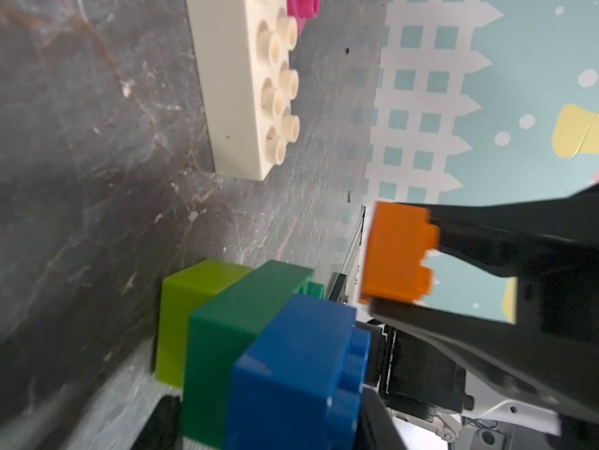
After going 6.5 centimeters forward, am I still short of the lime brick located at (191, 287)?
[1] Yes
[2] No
[2]
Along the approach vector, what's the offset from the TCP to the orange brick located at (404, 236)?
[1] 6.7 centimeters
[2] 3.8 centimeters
[1]
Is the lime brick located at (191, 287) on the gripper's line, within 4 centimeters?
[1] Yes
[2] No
[1]
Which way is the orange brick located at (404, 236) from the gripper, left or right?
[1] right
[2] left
[1]
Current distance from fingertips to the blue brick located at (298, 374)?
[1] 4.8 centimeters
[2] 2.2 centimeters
[2]
